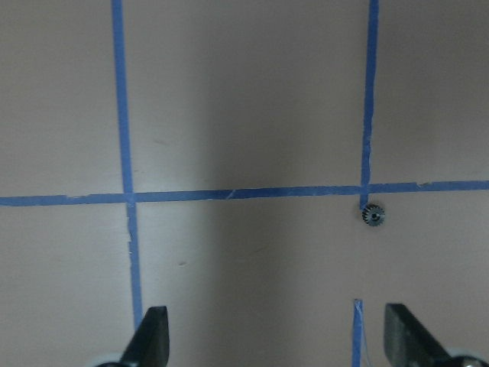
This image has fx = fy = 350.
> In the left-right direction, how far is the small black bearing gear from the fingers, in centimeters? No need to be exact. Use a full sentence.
Measured left/right from the fingertips, the small black bearing gear sits 11 cm right.
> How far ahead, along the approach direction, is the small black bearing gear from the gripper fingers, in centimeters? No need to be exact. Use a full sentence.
The approach depth from the fingertips to the small black bearing gear is about 20 cm.
